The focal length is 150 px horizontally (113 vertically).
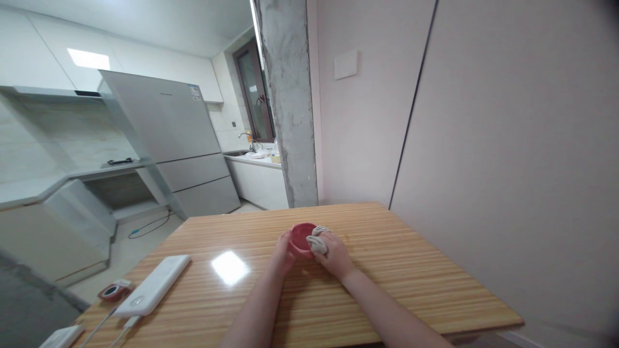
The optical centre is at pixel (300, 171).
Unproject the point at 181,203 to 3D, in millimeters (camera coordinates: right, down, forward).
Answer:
(-1190, 423, 1494)

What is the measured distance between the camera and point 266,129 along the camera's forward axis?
7.029 ft

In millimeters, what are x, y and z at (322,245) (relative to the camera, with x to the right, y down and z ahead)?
(53, 225, 348)

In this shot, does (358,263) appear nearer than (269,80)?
Yes

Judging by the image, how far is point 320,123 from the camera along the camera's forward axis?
711 millimetres

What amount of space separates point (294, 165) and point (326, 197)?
0.330 meters

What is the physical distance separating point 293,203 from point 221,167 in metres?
0.935

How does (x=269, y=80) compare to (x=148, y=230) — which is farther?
(x=148, y=230)

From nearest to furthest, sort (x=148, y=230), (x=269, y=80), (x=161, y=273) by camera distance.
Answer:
(x=161, y=273) → (x=269, y=80) → (x=148, y=230)

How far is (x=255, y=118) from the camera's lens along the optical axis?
2.147m

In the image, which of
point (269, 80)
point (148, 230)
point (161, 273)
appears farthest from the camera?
point (148, 230)

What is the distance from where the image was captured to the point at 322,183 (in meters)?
0.888

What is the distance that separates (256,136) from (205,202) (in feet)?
4.503

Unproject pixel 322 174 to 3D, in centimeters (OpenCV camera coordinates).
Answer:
(13.1, 1.8, 85.9)

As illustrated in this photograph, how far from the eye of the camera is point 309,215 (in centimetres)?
60.7

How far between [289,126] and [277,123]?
0.087 meters

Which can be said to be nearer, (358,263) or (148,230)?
(358,263)

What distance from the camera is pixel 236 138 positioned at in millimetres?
2302

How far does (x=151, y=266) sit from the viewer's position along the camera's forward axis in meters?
0.442

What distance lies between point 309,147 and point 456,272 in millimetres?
706

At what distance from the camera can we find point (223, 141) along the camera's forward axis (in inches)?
98.05

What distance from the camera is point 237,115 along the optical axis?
7.023 feet

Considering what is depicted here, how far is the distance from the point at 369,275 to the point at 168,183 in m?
1.688
